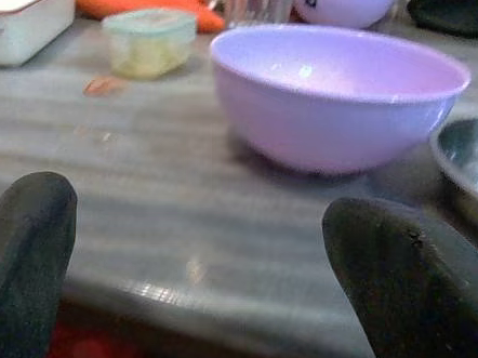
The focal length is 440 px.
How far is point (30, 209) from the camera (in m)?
0.079
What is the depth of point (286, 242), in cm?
20.3
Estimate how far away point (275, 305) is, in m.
0.170
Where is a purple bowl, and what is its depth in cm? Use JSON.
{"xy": [334, 95], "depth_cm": 19.3}
